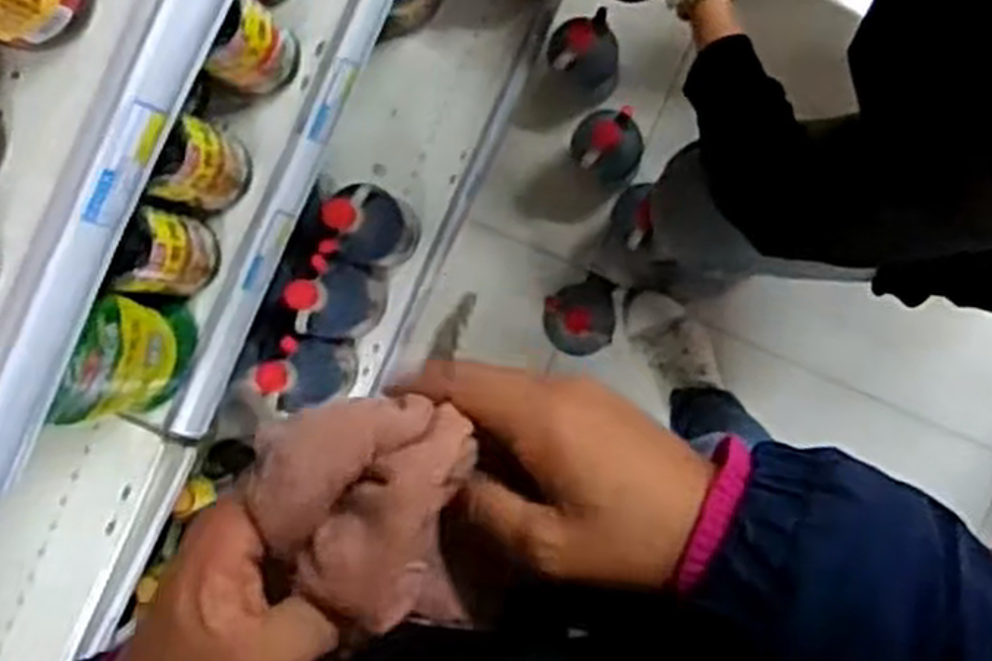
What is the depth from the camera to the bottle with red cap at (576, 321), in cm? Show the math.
Edge pixels: (589, 273), (589, 357)
Actual size across the view ≈ 10.2 cm
Size in pixels = 357 - 273 = 84 px
Focal length ≈ 1090 px
Depth = focal length · actual size / size in pixels = 1090 · 10.2 / 84 = 132.4 cm
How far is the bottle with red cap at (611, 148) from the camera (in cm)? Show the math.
Edge pixels: (603, 107), (603, 189)
Actual size across the view ≈ 9.9 cm
Size in pixels = 189 - 107 = 82 px
Depth = focal length · actual size / size in pixels = 1090 · 9.9 / 82 = 131.6 cm
